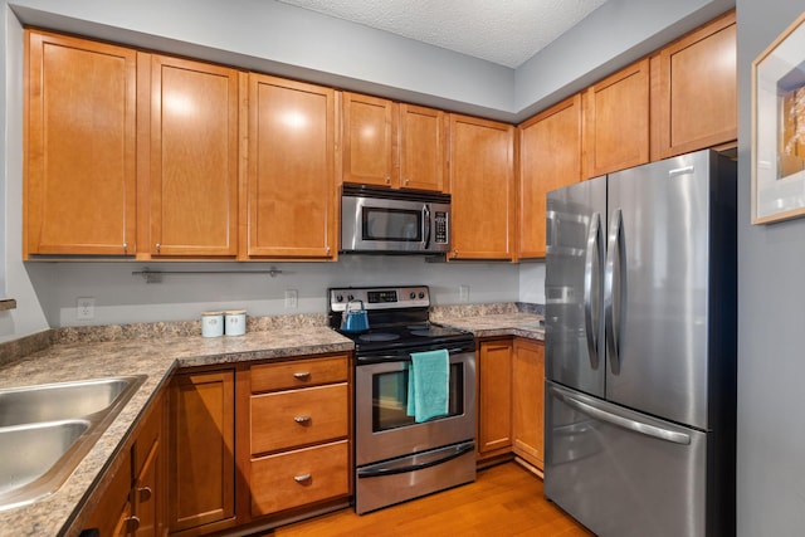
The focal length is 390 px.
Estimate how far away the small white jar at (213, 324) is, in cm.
217.2
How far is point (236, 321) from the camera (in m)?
2.21
